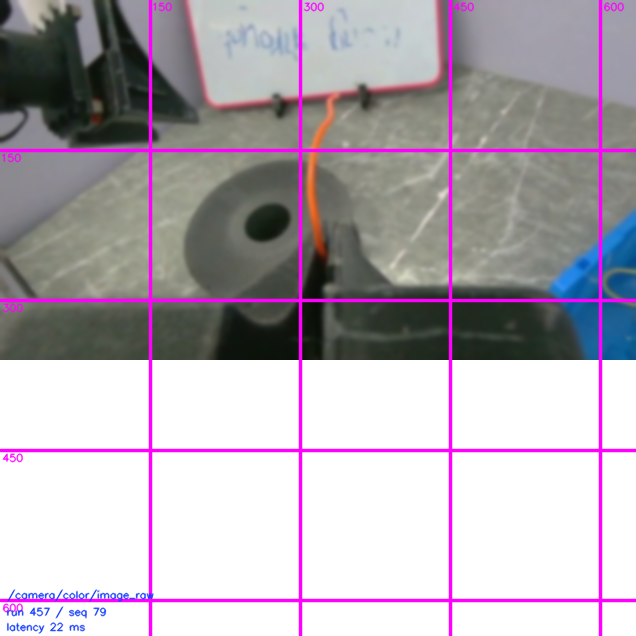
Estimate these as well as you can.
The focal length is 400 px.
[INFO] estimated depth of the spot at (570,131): 0.549 m.
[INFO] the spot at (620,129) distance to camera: 0.533 m.
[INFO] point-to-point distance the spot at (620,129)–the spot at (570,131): 0.066 m.
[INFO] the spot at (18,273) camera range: 0.593 m.
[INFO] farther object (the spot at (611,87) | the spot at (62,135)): The spot at (611,87).
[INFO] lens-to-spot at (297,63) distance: 0.684 m.
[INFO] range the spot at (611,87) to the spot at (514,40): 0.160 m.
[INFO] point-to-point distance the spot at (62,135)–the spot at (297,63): 0.408 m.
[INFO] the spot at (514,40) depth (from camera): 0.622 m.
